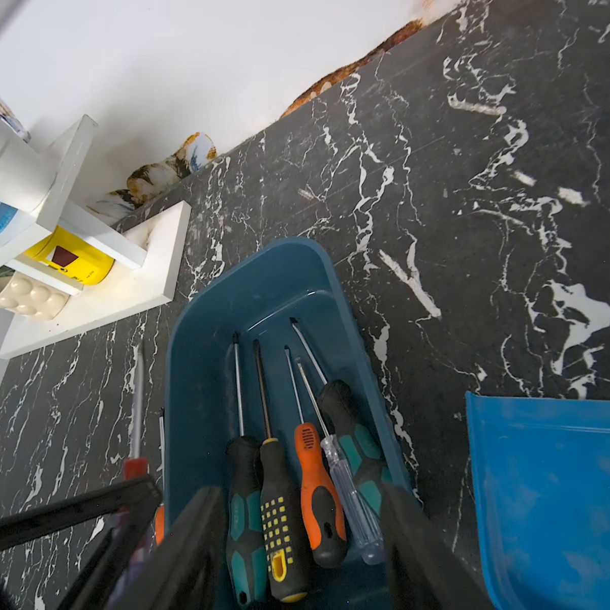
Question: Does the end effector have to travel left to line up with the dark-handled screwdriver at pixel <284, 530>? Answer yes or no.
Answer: Yes

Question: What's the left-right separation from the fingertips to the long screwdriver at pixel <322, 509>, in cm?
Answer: 1.1 cm to the right, approximately.

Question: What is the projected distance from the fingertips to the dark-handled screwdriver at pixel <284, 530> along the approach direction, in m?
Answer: I'd say 0.079 m.

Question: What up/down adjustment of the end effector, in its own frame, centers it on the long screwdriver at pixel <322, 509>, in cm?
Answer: Shift 11.8 cm down.

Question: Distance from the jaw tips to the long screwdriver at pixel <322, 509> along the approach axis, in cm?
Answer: About 8.1 cm, forward only.

